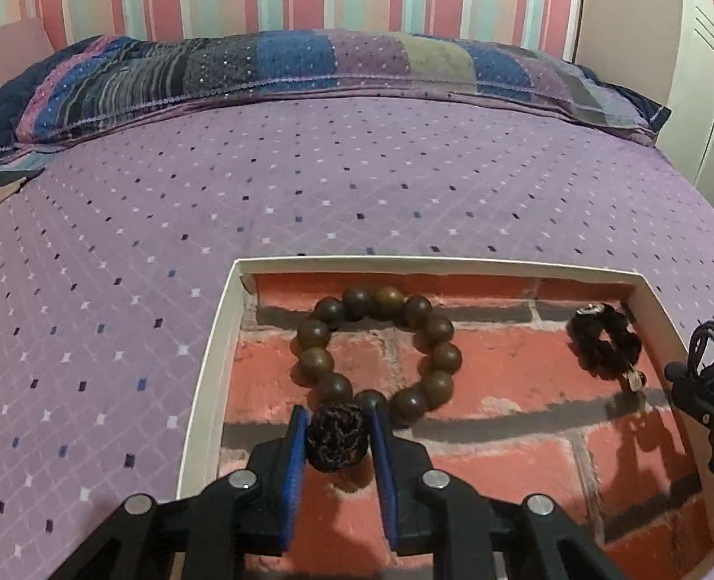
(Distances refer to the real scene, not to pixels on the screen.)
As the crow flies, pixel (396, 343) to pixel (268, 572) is 0.149 metres.
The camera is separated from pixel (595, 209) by 0.379 metres.
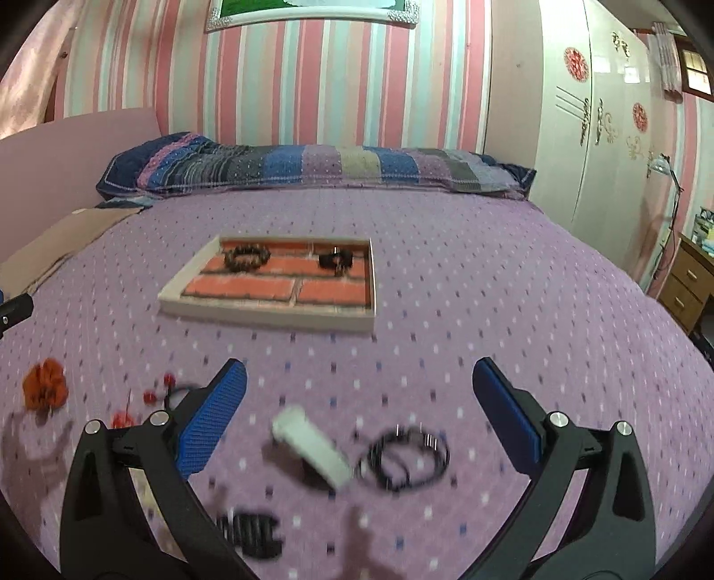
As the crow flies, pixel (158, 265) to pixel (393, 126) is 1.577 metres.
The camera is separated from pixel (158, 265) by 0.496 metres.
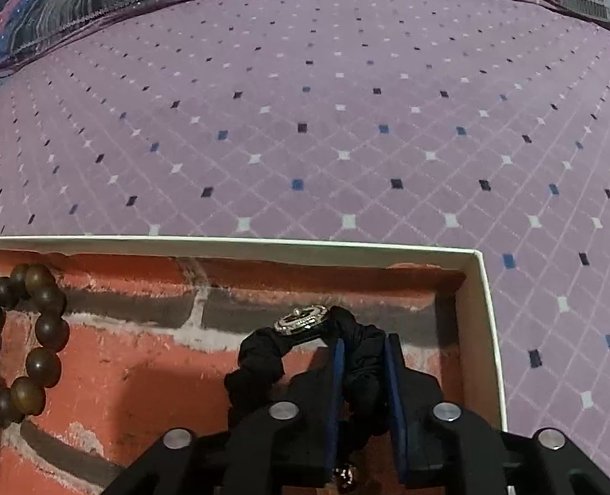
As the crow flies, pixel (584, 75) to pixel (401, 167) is 0.339 metres.
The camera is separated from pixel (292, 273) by 0.142 metres.
